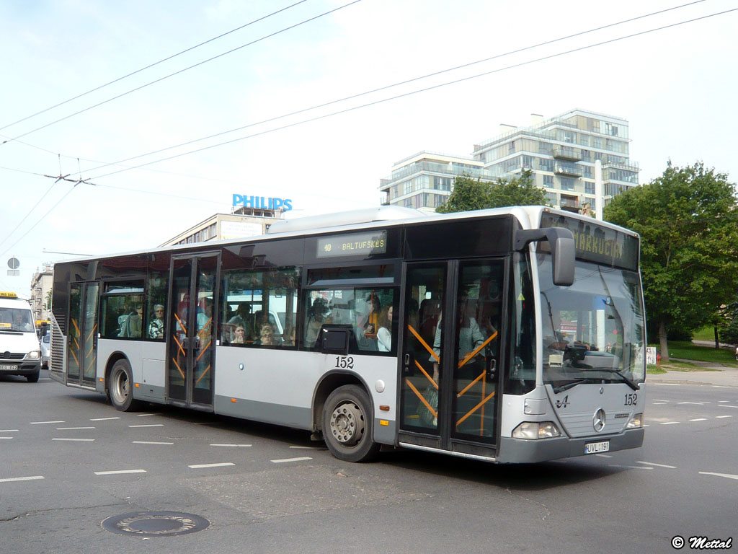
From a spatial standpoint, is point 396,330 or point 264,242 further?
point 264,242

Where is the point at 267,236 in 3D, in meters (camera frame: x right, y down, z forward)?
(-1.53, -0.60, 11.05)

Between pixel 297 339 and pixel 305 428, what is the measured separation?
122 centimetres

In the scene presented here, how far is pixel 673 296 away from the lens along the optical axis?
40969 mm

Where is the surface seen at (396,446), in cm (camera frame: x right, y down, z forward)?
(32, 198, 857)

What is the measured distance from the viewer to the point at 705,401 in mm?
19766

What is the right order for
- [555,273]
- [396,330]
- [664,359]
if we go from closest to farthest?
[555,273], [396,330], [664,359]

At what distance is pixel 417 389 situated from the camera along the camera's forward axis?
845 cm

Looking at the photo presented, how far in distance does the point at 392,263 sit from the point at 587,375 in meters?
2.64

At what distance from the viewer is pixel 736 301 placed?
1943 inches

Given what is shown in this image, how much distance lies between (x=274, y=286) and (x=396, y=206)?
2.10 meters

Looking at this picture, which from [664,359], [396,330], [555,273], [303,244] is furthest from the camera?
[664,359]

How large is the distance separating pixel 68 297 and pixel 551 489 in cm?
1230

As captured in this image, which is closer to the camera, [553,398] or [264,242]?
[553,398]

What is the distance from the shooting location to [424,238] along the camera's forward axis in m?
8.70

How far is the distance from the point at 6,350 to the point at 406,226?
16513mm

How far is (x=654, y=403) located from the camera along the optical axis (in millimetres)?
18594

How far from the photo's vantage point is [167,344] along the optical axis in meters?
12.9

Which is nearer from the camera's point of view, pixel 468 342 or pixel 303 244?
pixel 468 342

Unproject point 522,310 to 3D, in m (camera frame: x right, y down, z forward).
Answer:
(1.59, 0.35, 7.57)

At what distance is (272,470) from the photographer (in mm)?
8477

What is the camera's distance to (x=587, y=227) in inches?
332

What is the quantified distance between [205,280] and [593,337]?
21.7ft
